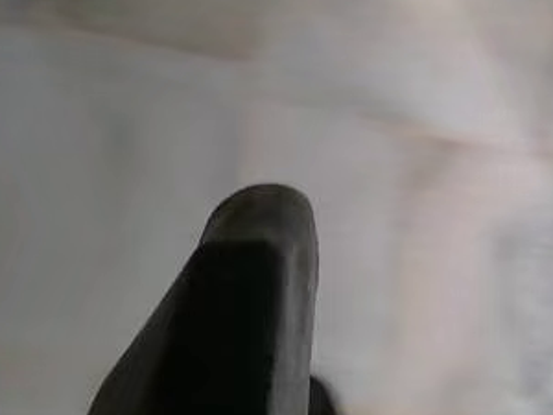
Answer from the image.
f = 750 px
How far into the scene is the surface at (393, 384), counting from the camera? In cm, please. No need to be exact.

64 cm

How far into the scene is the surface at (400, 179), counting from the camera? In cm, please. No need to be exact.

68 cm

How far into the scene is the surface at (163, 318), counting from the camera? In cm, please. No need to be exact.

7 cm

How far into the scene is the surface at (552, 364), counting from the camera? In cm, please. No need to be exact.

64 cm

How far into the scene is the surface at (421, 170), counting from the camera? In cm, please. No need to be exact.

69 cm

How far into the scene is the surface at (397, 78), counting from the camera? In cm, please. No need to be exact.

73 cm

